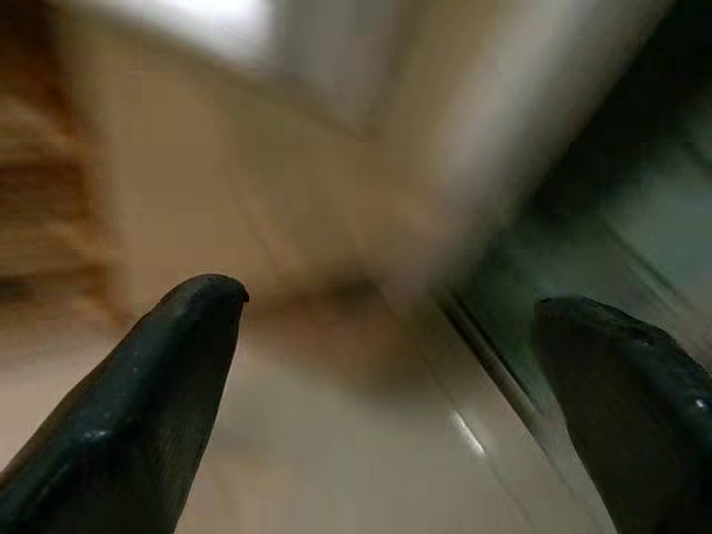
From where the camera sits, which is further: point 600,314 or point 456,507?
point 456,507

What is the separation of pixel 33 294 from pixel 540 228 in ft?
3.183

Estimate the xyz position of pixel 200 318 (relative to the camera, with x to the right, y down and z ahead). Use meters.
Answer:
(-0.027, 0.010, 0.077)

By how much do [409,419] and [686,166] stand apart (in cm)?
66.9

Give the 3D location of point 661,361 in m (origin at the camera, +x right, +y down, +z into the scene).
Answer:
(0.046, 0.015, 0.068)

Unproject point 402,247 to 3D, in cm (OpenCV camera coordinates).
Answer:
(9.0, -3.1, 91.7)

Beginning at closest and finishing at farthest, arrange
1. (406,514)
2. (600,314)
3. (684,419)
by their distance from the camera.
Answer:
(684,419), (600,314), (406,514)

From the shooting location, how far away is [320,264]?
0.949 metres

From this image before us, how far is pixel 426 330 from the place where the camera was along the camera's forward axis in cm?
95.1

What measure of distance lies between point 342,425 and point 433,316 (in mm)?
315

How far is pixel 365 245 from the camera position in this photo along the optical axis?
96.4 centimetres

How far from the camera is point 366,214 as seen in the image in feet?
2.857

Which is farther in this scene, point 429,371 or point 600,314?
point 429,371

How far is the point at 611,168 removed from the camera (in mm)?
835

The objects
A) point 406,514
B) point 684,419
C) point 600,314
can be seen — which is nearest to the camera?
point 684,419

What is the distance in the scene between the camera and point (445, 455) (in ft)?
2.671

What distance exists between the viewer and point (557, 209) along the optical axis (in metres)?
0.894

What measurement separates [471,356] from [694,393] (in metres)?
0.918

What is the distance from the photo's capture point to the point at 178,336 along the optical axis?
0.070 m

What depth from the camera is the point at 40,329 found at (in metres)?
0.838

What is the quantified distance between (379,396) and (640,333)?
2.627 ft

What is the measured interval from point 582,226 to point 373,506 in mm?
649

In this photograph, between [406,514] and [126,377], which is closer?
[126,377]
